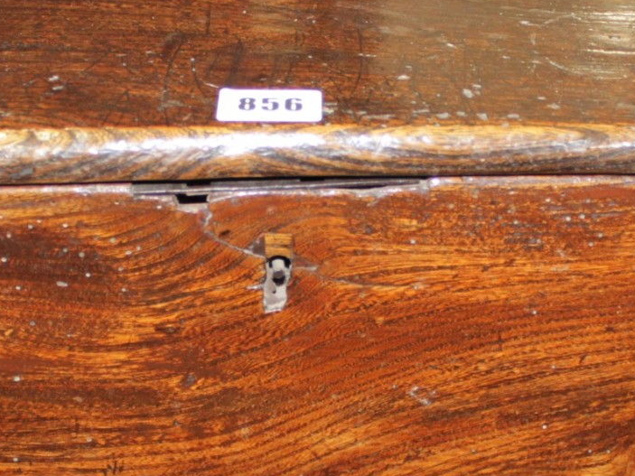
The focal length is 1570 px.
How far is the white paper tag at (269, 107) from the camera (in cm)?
93.8
